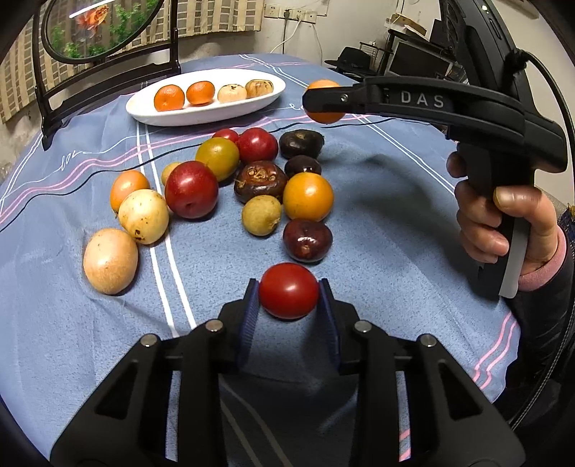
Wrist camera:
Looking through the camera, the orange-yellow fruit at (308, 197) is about 14.6 centimetres away.
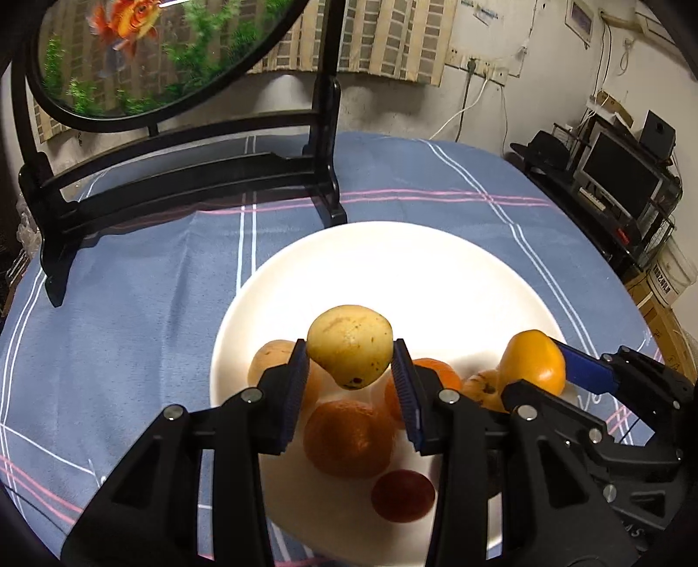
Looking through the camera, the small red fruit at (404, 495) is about 9.4 centimetres away.
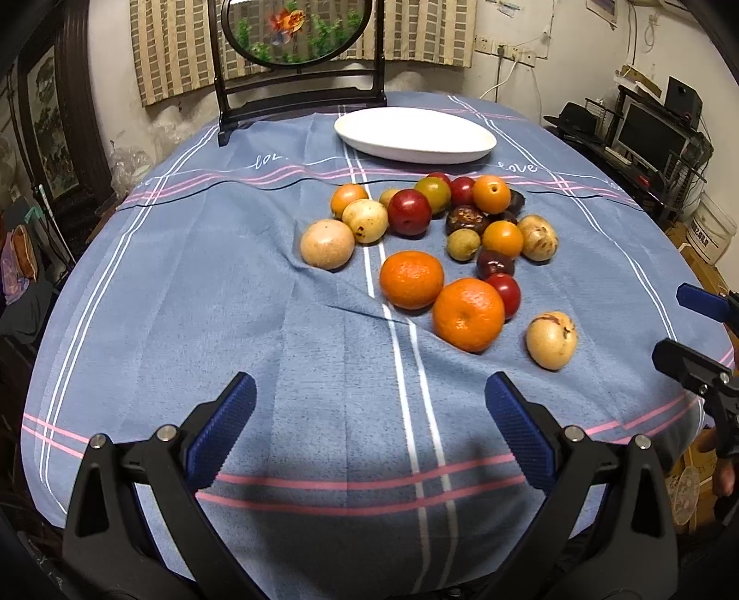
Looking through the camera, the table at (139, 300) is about 20.1 centimetres away.
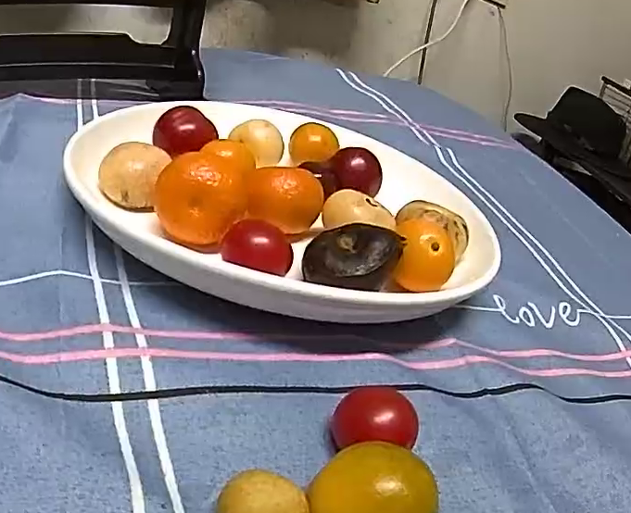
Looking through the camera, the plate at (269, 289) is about 22.2 centimetres away.
